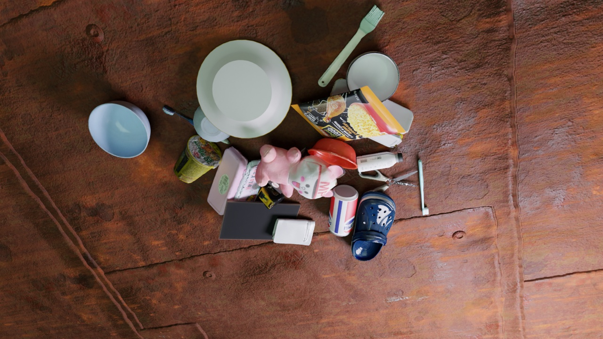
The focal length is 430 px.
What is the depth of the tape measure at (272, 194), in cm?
117.5
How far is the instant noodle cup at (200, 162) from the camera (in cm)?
112.6
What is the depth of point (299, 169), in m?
1.033
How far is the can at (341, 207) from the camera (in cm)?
117.8
